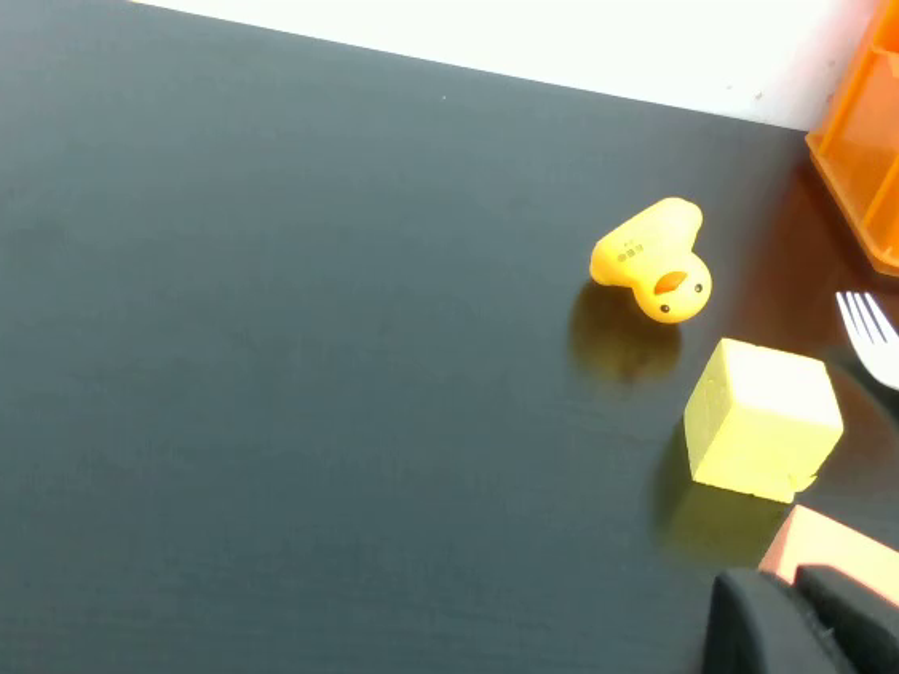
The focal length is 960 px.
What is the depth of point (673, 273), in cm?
38.6
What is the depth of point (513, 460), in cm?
32.4
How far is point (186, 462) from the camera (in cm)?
29.4
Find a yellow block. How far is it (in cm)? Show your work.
Pixel: (762, 422)
Endpoints: (687, 404), (837, 440)
Size in the image = √((837 − 687)² + (440 − 404)²) = 154 px
Actual size ≈ 5.5 cm
Depth = focal length × actual size / size in the image = 960 × 5.5 / 154 = 34.3 cm
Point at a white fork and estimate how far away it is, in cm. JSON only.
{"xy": [880, 347], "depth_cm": 42.3}
